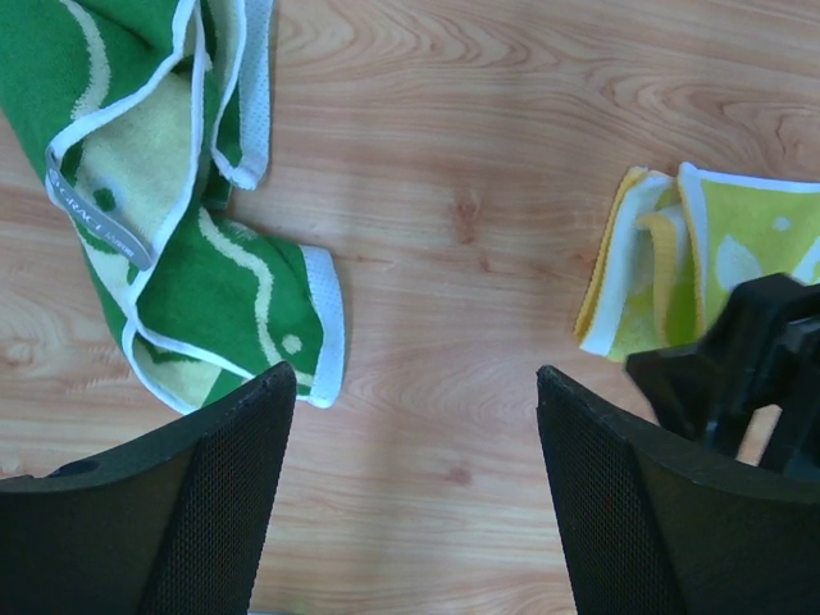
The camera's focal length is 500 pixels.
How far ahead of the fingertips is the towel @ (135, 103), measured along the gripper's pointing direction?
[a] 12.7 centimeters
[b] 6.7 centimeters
a

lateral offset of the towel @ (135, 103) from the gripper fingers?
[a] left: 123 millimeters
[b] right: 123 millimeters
a

